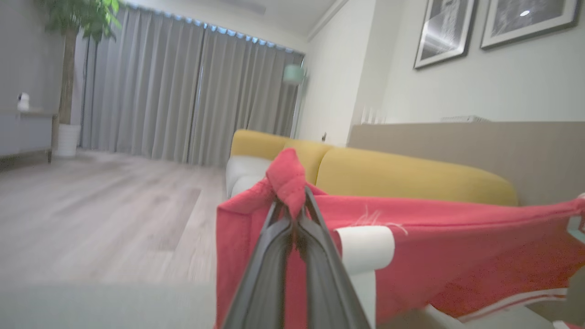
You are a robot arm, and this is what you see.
Does point <484, 75> fall at a range of less than 2 metres from the camera? Write 1 for yes and 0 for no.
=> 1
Is point <185, 39> less than 1.8 metres from the camera? Write 1 for yes and 0 for no.
=> 0
Which sits further from the lens, point <156, 23> or point <96, 245>?
=> Point <156, 23>
